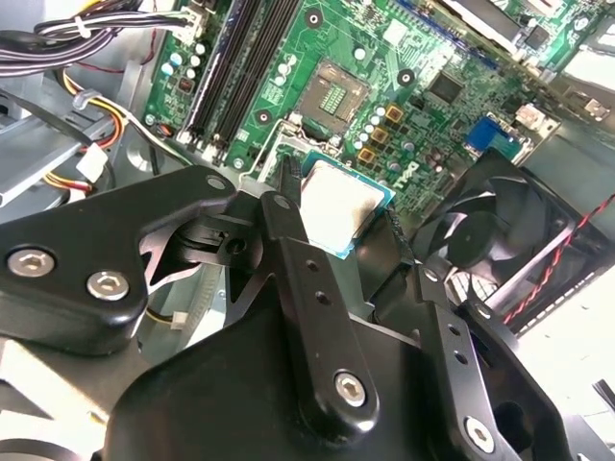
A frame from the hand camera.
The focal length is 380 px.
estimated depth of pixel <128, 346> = 2.6 in.
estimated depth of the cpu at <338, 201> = 5.8 in.
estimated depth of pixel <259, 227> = 4.1 in.
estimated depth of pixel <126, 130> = 11.9 in.
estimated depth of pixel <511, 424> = 3.6 in.
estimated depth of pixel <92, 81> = 11.1 in.
